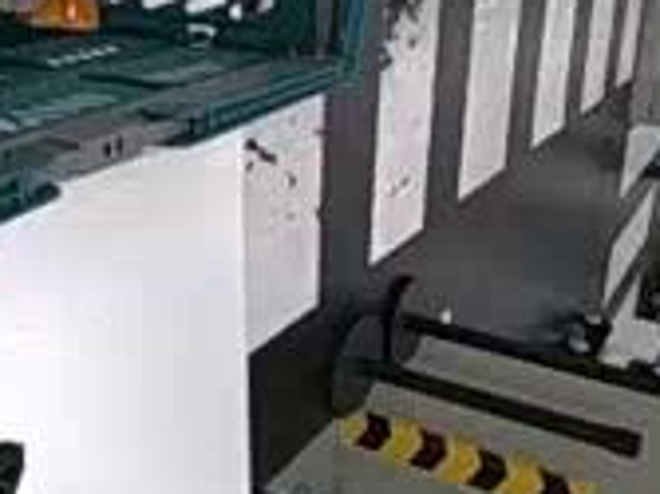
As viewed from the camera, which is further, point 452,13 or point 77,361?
point 452,13

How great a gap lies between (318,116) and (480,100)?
4.060 ft

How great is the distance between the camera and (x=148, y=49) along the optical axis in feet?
1.316

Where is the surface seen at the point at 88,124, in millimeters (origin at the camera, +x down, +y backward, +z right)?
(-41, -283, -80)

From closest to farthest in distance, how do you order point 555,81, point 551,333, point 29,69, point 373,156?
1. point 29,69
2. point 373,156
3. point 555,81
4. point 551,333

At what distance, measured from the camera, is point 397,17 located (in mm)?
2493

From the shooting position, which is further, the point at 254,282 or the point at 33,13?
the point at 254,282

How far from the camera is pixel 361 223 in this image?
102.16 inches

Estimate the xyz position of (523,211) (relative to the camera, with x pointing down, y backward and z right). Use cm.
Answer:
(-18.1, -422.2, 95.6)

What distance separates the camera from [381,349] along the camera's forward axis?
9.787ft

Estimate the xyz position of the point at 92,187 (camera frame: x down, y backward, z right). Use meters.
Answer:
(-0.034, -0.484, -0.133)

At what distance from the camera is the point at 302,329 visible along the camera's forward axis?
2405 millimetres

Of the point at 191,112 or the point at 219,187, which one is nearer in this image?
the point at 191,112

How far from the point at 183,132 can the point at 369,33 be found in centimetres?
213.9

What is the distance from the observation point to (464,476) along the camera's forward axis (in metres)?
2.587

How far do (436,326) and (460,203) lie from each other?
605 millimetres

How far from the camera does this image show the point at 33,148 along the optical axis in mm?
258

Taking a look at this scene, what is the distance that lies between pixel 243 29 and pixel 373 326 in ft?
7.780

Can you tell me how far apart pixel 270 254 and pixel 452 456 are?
0.915 metres

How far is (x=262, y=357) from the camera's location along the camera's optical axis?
7.371 ft

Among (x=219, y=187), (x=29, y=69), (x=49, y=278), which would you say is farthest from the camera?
(x=219, y=187)

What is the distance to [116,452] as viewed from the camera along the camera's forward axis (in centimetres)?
55.4

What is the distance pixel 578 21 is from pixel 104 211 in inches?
167.41
